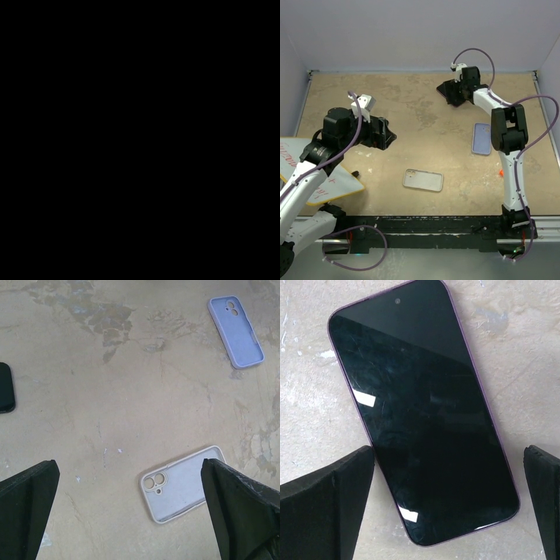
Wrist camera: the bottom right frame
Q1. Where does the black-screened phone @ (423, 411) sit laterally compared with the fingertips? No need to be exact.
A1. 15 millimeters to the left

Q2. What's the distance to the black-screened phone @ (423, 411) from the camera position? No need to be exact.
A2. roughly 150 millimeters

